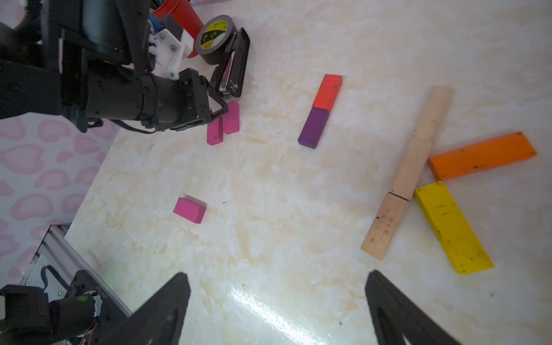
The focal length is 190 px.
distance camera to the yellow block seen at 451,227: 21.3 cm
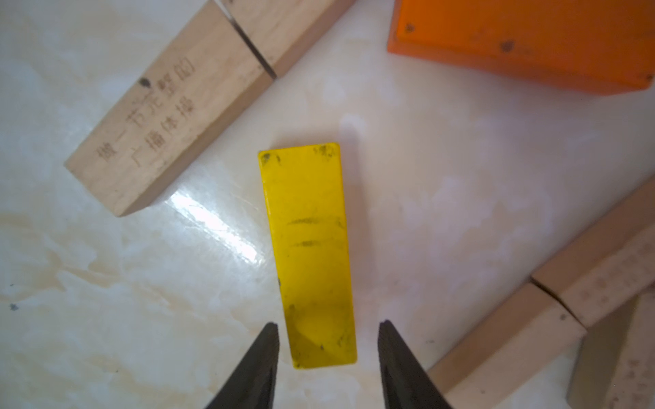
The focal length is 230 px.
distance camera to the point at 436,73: 8.8 cm
